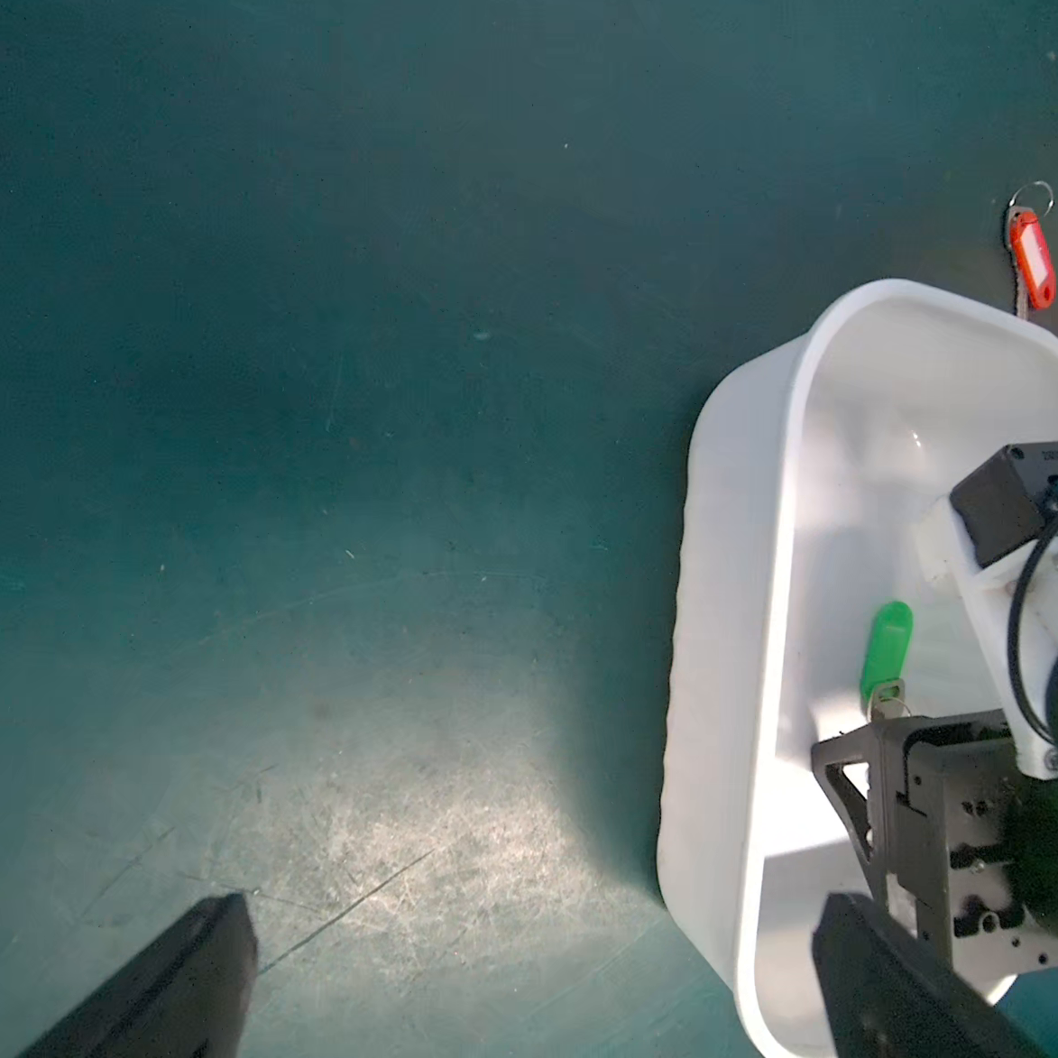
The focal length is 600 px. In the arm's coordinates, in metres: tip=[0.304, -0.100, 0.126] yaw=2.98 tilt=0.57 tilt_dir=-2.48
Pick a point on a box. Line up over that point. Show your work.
Box: at (721, 586)
Spot straight below the gripper: (397, 687)
Error right in the picture ≈ 0.102 m
Error up in the picture ≈ 0.031 m
Picture right, in the arm's axes = (cos(yaw), sin(yaw)) = (cos(2.98), sin(2.98)) = (-0.987, 0.161)
Picture up, in the arm's axes = (-sin(yaw), cos(yaw)) = (-0.161, -0.987)
Move = error right × picture right + error up × picture up = 0.102 × (-0.987, 0.161) + 0.031 × (-0.161, -0.987) = (-0.106, -0.014) m
Target = tip + move = (0.304, -0.100) + (-0.106, -0.014) = (0.198, -0.114) m
Distance to move = √((-0.106)² + (-0.014)²) = 0.107 m
Lined up before moving (within 0.02 m)? 0.107 ≥ 0.02, so no
